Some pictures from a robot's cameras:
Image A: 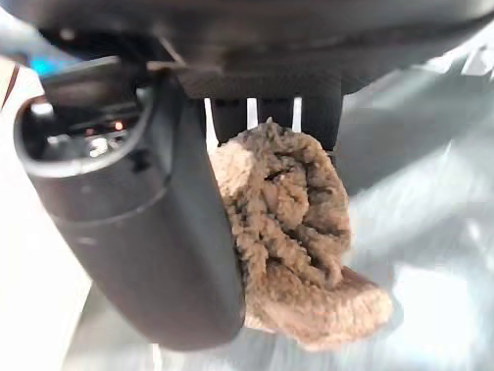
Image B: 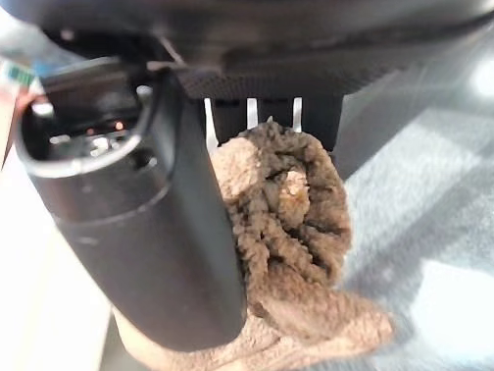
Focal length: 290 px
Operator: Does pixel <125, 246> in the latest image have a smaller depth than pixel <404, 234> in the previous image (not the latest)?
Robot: Yes.
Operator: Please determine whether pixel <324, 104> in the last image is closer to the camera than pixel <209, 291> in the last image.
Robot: No.
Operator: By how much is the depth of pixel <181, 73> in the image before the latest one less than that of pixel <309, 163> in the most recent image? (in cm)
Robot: 2.6 centimeters.
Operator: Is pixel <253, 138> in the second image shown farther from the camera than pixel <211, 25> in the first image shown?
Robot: Yes.
